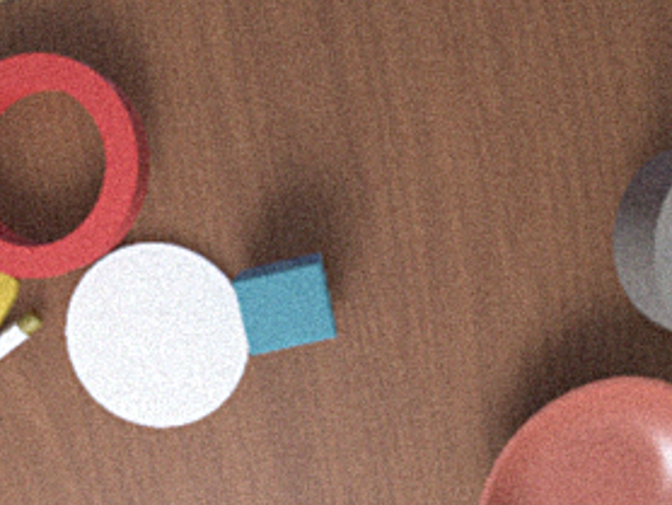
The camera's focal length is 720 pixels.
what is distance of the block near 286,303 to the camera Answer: 30.6 centimeters
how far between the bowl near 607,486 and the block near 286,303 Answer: 20.1 centimeters
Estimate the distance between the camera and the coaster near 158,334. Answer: 33.9 centimeters
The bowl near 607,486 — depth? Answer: 35.1 centimeters
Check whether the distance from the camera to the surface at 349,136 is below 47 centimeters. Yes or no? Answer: yes
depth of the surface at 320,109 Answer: 33.3 centimeters
